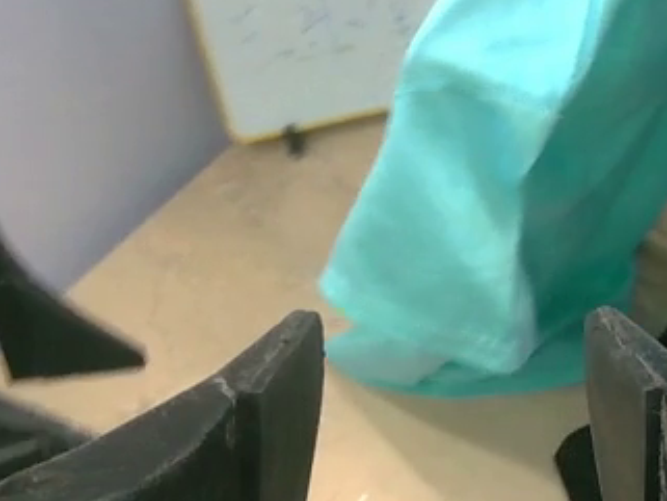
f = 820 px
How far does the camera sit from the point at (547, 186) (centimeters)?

36.5 cm or so.

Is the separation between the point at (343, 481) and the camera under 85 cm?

Yes

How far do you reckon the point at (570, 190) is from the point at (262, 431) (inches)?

roughly 12.8 in

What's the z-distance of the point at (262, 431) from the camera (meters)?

It's 0.107 m away.

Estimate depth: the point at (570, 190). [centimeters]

40.1 cm or so.

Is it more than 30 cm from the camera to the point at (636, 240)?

Yes

